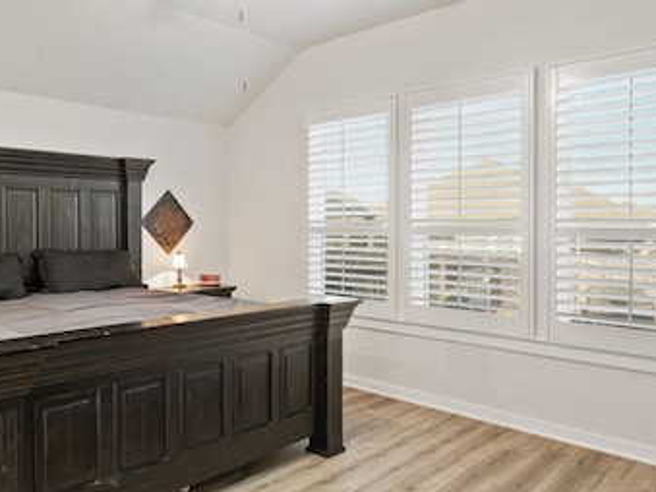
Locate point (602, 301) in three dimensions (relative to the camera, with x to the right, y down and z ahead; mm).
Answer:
(1577, 318, 3726)

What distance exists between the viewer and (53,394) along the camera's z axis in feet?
6.83

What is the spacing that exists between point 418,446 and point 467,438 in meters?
0.37

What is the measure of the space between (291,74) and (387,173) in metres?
1.42

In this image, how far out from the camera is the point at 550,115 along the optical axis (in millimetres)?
3872

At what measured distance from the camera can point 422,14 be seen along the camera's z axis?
4387 millimetres

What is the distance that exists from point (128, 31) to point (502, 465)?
12.2ft

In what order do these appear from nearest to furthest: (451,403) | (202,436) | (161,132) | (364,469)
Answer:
(202,436)
(364,469)
(451,403)
(161,132)

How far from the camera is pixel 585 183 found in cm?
375

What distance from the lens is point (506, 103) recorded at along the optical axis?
4044mm

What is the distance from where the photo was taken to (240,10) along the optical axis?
4150 mm

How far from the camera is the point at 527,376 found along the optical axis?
403 centimetres

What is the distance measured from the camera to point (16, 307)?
10.6 ft

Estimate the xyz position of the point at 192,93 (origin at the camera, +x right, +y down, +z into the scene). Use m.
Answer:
(-1.23, -1.37, 5.02)

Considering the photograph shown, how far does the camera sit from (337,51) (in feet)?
16.1

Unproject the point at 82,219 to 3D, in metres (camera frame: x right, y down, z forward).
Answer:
(-2.01, -0.21, 4.43)

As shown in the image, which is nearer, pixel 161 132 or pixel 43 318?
pixel 43 318

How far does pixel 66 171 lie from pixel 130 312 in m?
1.85

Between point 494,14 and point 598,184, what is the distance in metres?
1.35

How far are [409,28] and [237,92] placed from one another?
169cm

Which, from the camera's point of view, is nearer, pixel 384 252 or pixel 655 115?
pixel 655 115

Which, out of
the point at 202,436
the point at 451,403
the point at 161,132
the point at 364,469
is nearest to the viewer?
the point at 202,436

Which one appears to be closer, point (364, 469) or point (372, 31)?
point (364, 469)
